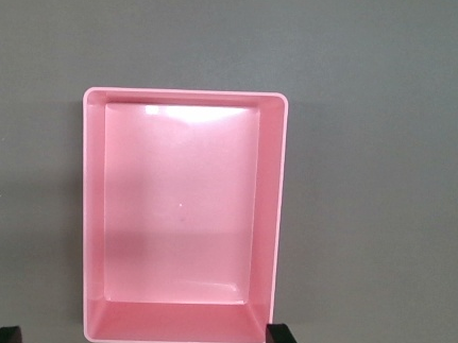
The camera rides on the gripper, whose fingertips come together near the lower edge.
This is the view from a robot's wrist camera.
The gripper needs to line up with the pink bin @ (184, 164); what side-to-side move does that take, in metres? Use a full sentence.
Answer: Taken left-right from the claw, the pink bin @ (184, 164) is located 0.033m to the right.
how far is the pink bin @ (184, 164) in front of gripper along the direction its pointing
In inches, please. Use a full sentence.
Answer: Ignoring sideways offset, the pink bin @ (184, 164) is ahead of the fingertips along the gripper's pointing direction by 17.1in.
